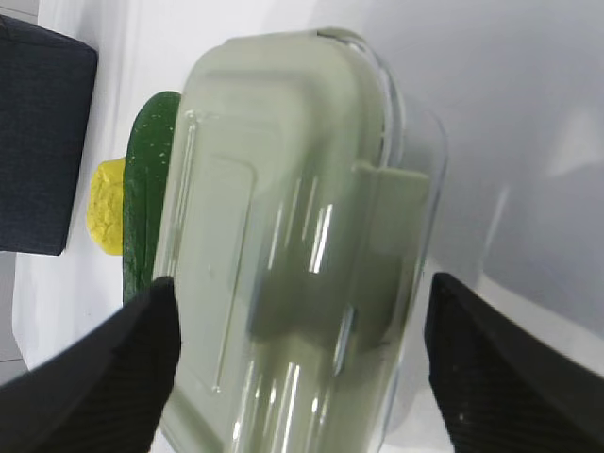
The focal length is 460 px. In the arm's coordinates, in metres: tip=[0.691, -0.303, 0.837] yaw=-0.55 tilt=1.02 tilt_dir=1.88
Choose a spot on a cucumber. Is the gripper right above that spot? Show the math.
Cucumber: at (149, 145)
Going straight down, the gripper lands at: (299, 306)
Gap right in the picture ~ -0.146 m
Gap up in the picture ~ 0.083 m
Picture right, in the arm's axes = (cos(yaw), sin(yaw)) = (cos(-0.55), sin(-0.55)) = (0.853, -0.523)
Picture up, in the arm's axes = (-sin(yaw), cos(yaw)) = (0.523, 0.853)
Move = gap right * picture right + gap up * picture up = -0.146 * (0.853, -0.523) + 0.083 * (0.523, 0.853) = (-0.081, 0.147) m
Goal = tip + move = (0.691, -0.303) + (-0.081, 0.147) = (0.610, -0.156) m
Distance to move = sqrt((-0.081)**2 + 0.147**2) = 0.168 m
Lined up (within 0.02 m)? 0.168 >= 0.02, so no
